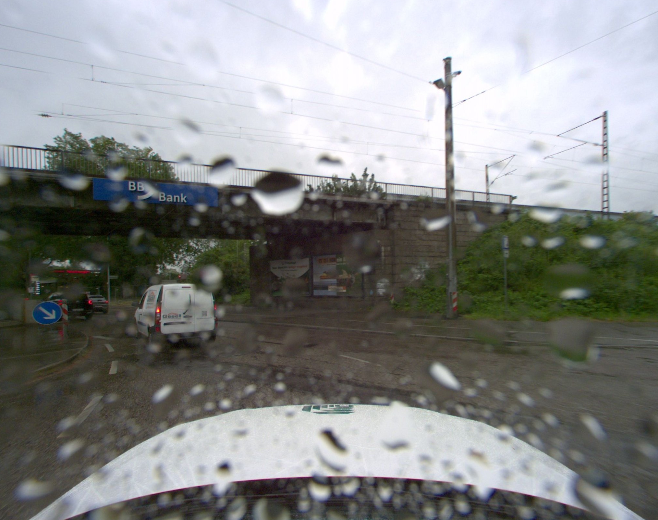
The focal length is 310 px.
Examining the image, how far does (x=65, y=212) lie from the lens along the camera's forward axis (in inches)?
664

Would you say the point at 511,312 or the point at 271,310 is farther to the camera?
the point at 271,310

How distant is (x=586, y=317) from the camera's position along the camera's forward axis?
12228mm

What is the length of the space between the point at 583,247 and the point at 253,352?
1711cm

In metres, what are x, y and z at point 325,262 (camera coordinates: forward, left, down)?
(20.20, 0.23, 0.18)

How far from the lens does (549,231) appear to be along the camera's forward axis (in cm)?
1871

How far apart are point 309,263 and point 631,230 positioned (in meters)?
22.0

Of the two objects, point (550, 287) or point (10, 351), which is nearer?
point (10, 351)

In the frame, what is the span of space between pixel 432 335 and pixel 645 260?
12.5 metres

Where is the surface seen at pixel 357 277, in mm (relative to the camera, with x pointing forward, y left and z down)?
(18841, -1677, 1030)

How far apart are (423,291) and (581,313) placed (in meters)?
7.17

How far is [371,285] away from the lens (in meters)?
18.4

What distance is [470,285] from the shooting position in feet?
54.4

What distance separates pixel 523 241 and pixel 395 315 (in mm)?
8363

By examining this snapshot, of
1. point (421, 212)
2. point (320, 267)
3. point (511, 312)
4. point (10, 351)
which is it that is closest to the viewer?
point (10, 351)

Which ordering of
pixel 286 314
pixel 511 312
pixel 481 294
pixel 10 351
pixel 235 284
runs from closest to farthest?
1. pixel 10 351
2. pixel 511 312
3. pixel 481 294
4. pixel 286 314
5. pixel 235 284

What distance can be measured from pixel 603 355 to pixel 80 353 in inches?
512

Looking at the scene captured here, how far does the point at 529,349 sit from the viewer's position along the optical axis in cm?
775

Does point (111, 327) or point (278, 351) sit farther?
point (111, 327)

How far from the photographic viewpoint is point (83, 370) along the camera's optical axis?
8125 millimetres

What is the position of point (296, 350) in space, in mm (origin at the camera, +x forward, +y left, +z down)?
(7860, 836, 2284)

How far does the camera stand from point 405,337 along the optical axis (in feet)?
33.4

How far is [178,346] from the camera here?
7.88 m
